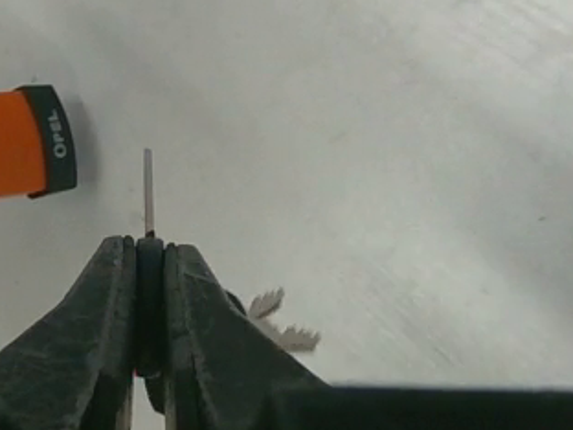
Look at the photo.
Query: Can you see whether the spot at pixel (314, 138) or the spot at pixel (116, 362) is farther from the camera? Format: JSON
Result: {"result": "spot at pixel (314, 138)"}
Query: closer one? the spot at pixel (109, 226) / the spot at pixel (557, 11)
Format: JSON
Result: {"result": "spot at pixel (557, 11)"}
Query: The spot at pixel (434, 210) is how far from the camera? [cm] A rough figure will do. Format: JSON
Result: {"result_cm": 28}
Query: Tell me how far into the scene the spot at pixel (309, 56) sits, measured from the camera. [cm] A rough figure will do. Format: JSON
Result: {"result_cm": 30}
